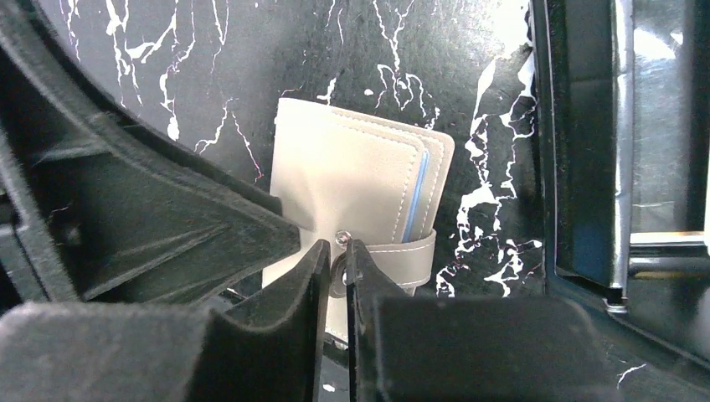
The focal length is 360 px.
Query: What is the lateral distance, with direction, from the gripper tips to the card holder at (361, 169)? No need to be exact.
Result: Probably 1 centimetre to the right.
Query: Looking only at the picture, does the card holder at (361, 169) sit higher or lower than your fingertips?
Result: In the picture, the card holder at (361, 169) appears higher than the fingertips.
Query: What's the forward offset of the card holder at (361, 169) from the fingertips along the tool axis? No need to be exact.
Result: Approx. 3 centimetres.
